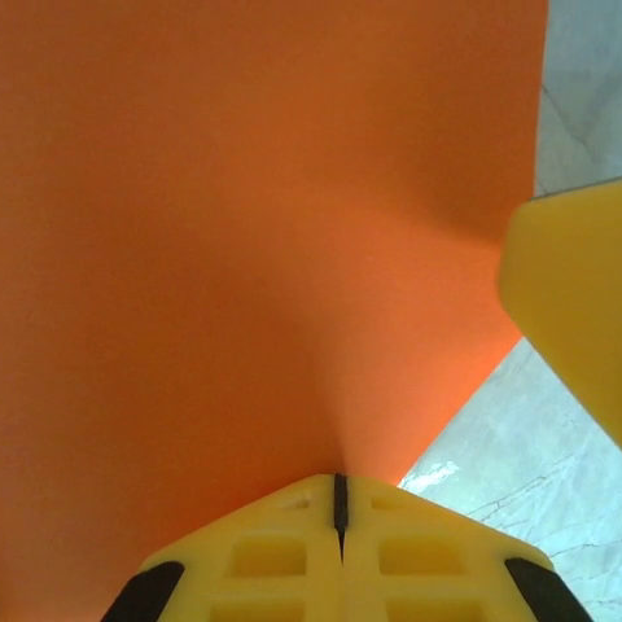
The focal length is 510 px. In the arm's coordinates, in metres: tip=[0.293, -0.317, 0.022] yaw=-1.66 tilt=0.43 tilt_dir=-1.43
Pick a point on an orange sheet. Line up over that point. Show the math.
Orange sheet: at (230, 233)
Spot straight below the gripper: (334, 494)
Offset right in the picture ≈ -0.016 m
Offset up in the picture ≈ 0.052 m
Picture right, in the arm's axes = (cos(yaw), sin(yaw)) = (cos(-1.66), sin(-1.66)) = (-0.089, -0.996)
Picture up, in the arm's axes = (-sin(yaw), cos(yaw)) = (0.996, -0.089)
Move = offset right × picture right + offset up × picture up = -0.016 × (-0.089, -0.996) + 0.052 × (0.996, -0.089) = (0.053, 0.011) m
Goal = tip + move = (0.293, -0.317) + (0.053, 0.011) = (0.346, -0.306) m
Length of the move = √(0.053² + 0.011²) = 0.054 m
Lined up already (within 0.02 m)? 0.054 ≥ 0.02, so no
